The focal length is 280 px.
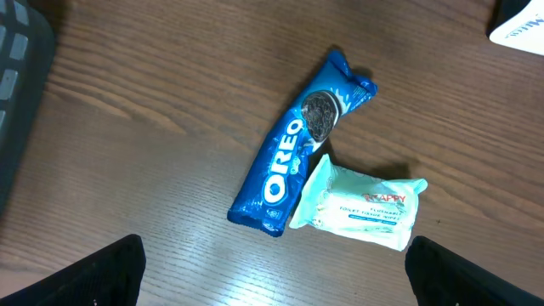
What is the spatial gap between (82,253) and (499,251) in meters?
0.459

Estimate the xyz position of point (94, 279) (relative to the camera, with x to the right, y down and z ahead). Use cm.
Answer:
(-4.8, 3.4, 7.3)

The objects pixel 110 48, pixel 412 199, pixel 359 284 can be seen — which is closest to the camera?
pixel 412 199

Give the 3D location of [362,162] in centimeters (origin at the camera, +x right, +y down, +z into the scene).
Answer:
(9.4, 1.0, 29.6)

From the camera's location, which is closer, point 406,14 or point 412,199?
point 412,199

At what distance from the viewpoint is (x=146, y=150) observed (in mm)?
291

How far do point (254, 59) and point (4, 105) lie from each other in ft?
0.741

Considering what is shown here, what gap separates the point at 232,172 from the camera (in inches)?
11.59

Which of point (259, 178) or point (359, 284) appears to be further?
point (359, 284)

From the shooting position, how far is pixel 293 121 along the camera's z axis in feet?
0.872

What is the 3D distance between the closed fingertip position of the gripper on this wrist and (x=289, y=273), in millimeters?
230

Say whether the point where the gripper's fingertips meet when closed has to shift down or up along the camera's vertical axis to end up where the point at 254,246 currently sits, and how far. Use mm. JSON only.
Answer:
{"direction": "down", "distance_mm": 68}

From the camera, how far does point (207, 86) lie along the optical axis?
288 millimetres

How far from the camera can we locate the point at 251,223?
11.14 inches

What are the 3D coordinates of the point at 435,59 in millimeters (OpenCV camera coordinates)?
(170, -100, 290)

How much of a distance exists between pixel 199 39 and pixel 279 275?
0.267 meters

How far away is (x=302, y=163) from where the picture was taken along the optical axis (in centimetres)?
26.9

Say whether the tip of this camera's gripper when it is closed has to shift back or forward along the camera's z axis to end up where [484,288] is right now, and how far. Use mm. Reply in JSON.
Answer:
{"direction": "back", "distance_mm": 33}

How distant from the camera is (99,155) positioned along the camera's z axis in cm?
29.1

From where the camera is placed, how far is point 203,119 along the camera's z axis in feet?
0.953

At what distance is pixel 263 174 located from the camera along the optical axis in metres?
0.270

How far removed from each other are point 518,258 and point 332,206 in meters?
0.231

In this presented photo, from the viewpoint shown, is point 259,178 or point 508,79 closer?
point 259,178

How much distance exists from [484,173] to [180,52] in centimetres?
35.1

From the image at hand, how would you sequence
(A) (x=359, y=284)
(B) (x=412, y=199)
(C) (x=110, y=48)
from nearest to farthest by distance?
(B) (x=412, y=199) → (C) (x=110, y=48) → (A) (x=359, y=284)

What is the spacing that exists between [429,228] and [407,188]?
77 mm

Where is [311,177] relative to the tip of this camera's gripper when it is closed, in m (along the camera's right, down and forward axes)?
(0.037, -0.011, 0.174)
